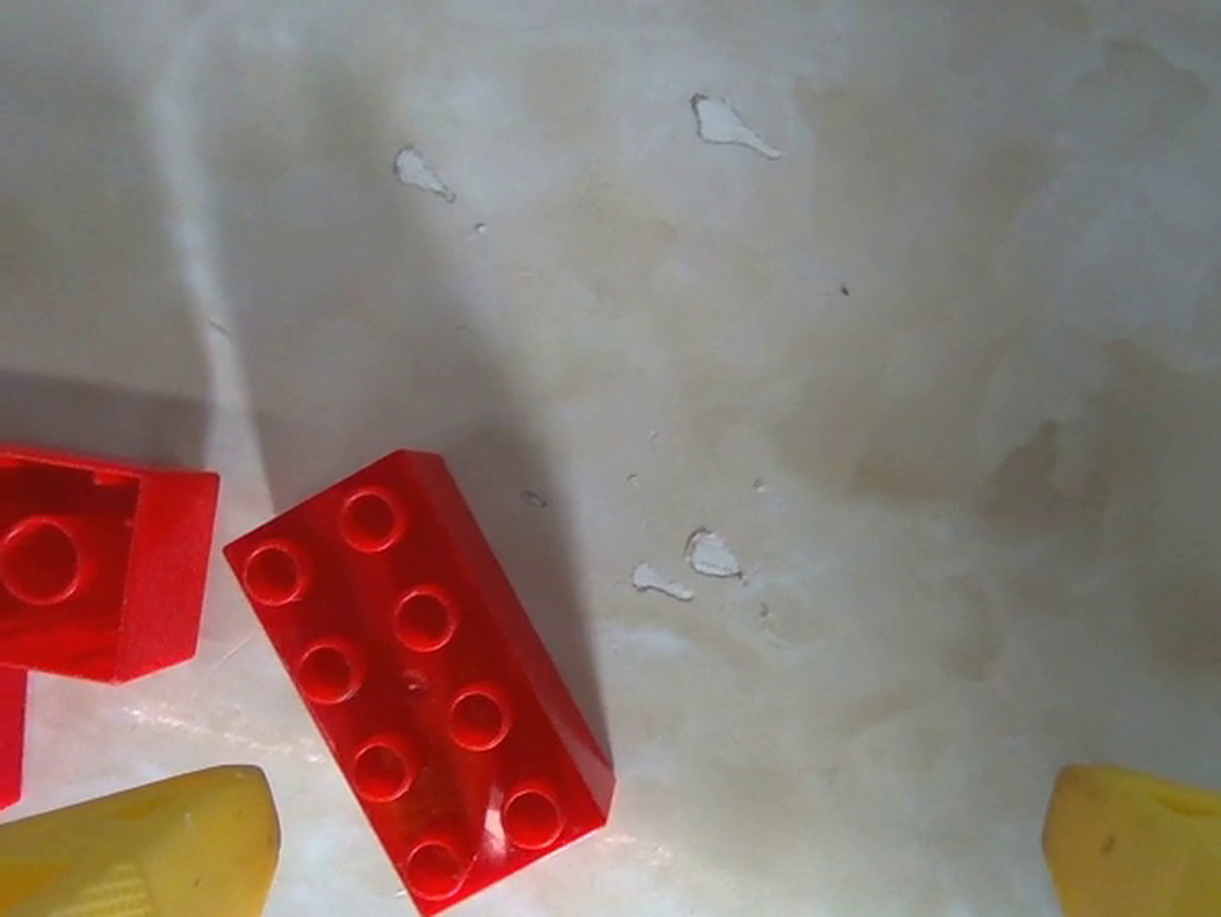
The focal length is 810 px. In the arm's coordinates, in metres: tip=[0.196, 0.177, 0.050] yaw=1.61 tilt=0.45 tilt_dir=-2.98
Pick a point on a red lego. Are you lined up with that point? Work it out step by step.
Red lego: pixel (473, 761)
Going straight down, the gripper lands at: (675, 711)
Offset right in the image ≈ -0.029 m
Offset up in the image ≈ -0.003 m
Image right, in the arm's axes = (cos(yaw), sin(yaw)) = (cos(1.61), sin(1.61)) = (-0.039, 0.999)
Image up, in the arm's axes = (-sin(yaw), cos(yaw)) = (-0.999, -0.039)
Move = offset right × image right + offset up × image up = -0.029 × (-0.039, 0.999) + (-0.003) × (-0.999, -0.039) = (0.004, -0.029) m
New position = tip + move = (0.196, 0.177) + (0.004, -0.029) = (0.200, 0.148) m
Distance to move = √(0.004² + (-0.029)²) = 0.029 m
Lined up (within 0.02 m)? 0.029 ≥ 0.02, so no
